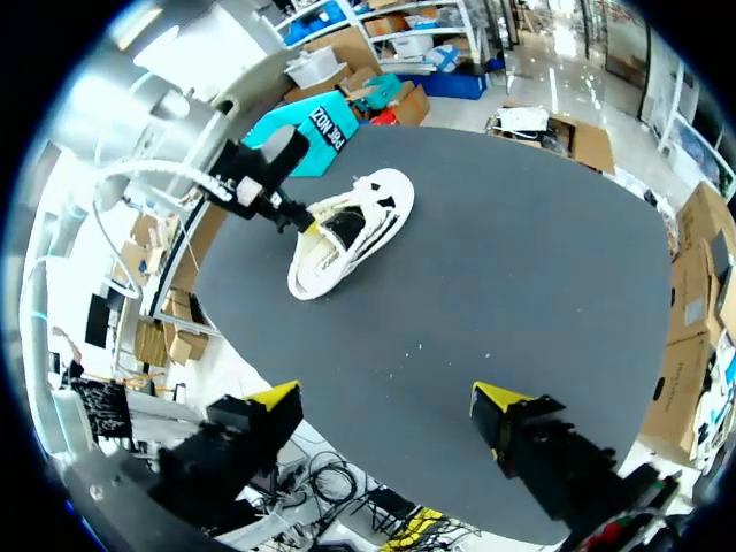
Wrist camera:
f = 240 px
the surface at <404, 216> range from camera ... 38.0cm
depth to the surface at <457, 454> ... 27.2cm
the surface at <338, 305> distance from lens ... 41.0cm
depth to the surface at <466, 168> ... 41.6cm
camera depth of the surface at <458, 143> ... 44.6cm
